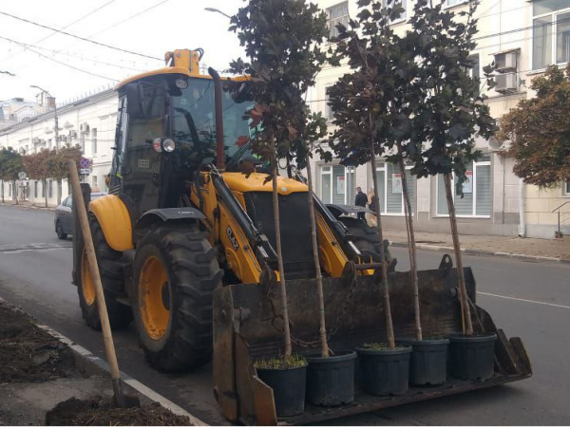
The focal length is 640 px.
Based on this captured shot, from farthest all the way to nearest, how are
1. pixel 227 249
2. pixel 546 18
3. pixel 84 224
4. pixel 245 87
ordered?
pixel 546 18 > pixel 227 249 > pixel 245 87 > pixel 84 224

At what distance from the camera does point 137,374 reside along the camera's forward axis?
6244 mm

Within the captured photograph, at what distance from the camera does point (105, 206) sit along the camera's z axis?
26.2ft

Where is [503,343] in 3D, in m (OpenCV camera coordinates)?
(1.87, 1.13, 5.61)

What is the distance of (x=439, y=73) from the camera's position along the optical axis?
5263mm

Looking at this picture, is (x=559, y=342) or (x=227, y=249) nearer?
(x=227, y=249)

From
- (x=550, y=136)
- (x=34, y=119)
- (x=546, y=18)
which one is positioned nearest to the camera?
(x=550, y=136)

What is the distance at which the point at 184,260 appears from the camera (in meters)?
5.64

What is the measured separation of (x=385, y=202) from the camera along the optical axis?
2705 centimetres

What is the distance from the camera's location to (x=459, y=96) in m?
5.33

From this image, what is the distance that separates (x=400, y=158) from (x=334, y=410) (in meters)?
2.13

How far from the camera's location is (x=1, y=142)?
70.9 meters

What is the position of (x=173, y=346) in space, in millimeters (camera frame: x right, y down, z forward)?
(-1006, 1202, 5715)

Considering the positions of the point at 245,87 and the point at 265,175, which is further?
the point at 265,175

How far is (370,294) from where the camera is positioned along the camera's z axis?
18.4ft

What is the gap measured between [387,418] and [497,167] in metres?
19.1

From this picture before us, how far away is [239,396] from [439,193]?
70.1 feet

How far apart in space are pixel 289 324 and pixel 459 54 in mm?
2574

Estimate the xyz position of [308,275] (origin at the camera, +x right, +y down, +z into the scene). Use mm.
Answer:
(229, 617, 6359)

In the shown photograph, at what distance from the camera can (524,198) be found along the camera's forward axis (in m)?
21.8

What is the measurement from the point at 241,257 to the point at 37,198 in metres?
58.7

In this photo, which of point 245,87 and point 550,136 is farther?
point 550,136

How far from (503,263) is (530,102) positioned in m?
4.19
